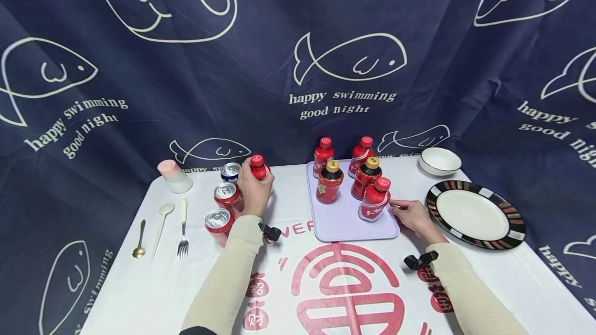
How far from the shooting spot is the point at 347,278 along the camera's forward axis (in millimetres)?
480

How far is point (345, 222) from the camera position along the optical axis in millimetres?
578

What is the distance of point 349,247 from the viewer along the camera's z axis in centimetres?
53.4

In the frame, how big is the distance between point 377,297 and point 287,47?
1.941 feet

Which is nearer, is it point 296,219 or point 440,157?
point 296,219

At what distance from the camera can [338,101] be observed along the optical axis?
0.539m

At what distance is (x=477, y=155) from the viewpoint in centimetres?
64.7

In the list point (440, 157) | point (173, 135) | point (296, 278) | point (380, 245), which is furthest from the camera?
point (440, 157)

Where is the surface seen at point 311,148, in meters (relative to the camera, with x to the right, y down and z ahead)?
(0.056, -0.064, 0.658)

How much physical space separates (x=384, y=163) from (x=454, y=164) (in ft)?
0.627

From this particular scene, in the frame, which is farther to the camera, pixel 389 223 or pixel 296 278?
pixel 389 223

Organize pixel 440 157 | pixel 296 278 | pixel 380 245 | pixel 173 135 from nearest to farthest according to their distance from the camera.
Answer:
1. pixel 296 278
2. pixel 380 245
3. pixel 173 135
4. pixel 440 157

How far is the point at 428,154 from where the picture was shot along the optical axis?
0.670 meters

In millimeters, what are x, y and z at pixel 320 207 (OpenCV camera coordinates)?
(76, 127, 614)

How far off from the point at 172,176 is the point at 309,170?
402 millimetres

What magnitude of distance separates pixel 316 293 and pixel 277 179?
1.186 ft

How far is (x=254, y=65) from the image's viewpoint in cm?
43.6

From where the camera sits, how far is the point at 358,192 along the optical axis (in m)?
0.596

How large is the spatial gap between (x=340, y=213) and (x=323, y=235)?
8.6 cm

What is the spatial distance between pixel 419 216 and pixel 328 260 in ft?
0.770

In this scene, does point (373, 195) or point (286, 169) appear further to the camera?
point (286, 169)

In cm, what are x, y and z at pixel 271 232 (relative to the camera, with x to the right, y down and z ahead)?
(-4.7, 15.7, 47.4)

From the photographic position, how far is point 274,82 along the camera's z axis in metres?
0.473
